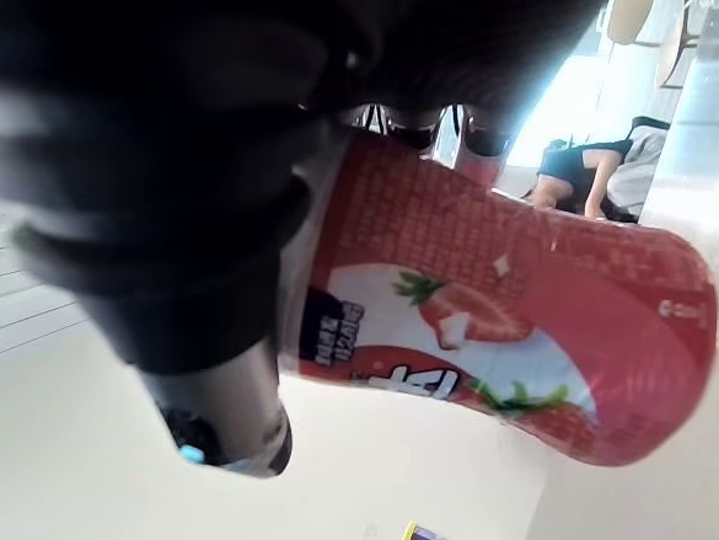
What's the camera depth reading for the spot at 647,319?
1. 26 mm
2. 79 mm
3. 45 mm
2
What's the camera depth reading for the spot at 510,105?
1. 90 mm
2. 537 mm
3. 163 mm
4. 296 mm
1
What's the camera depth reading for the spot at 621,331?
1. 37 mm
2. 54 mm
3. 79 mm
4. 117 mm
3
